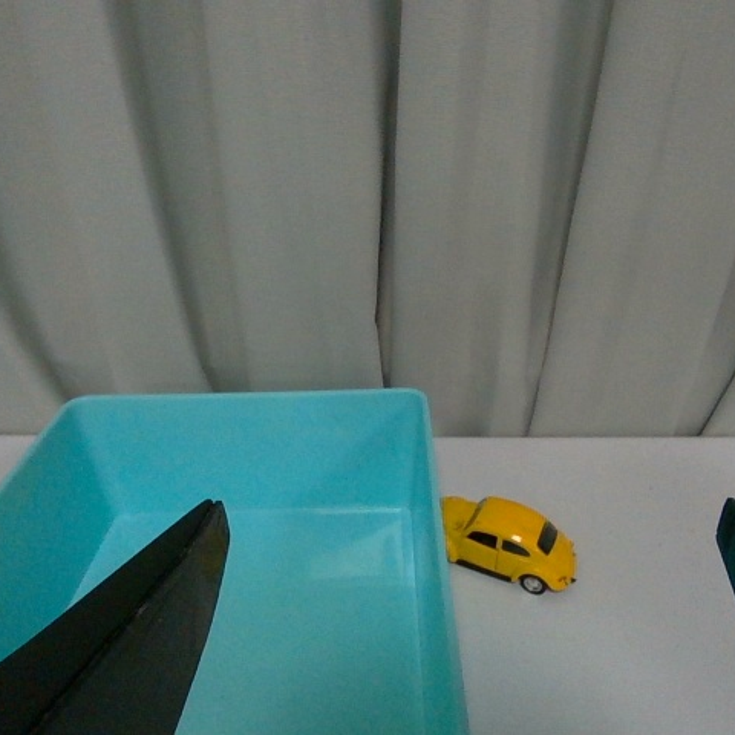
The gripper should point straight at the yellow beetle toy @ [513, 542]. How far must it move in each in-plane direction?
A: 0.058 meters to the left and 0.215 meters down
B: 0.058 meters to the left and 0.215 meters up
C: 0.058 meters to the right and 0.215 meters up
D: 0.058 meters to the right and 0.215 meters down
-> D
Looking at the gripper, is the teal bin @ [378, 475] off to its left or its right?
A: right
B: left
-> B
What is the remaining forward travel for the fingers to reach the yellow beetle toy @ [513, 542]?
A: 0.381 meters
B: 0.205 meters
-> B
How far must the jaws travel forward to reach the level of the teal bin @ [378, 475]?
A: 0.180 meters
B: 0.401 meters
C: 0.269 meters
D: 0.598 meters
-> C
